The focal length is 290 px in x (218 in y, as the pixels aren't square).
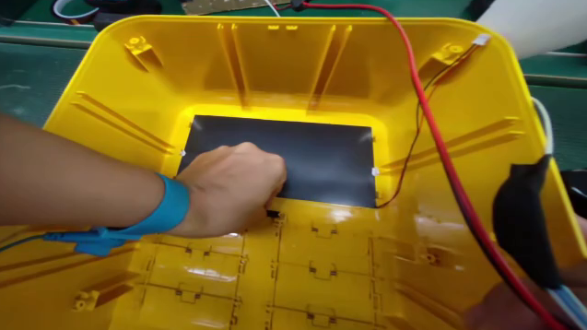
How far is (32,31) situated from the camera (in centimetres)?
32.7

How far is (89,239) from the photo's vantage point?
0.482ft

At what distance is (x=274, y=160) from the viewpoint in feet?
0.714

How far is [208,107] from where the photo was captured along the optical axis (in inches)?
12.51

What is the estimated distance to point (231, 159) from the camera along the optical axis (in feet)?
0.681

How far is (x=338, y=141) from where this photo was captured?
0.636 meters

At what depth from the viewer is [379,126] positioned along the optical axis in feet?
1.057

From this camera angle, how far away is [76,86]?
141 millimetres

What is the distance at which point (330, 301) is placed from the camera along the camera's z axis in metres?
0.286
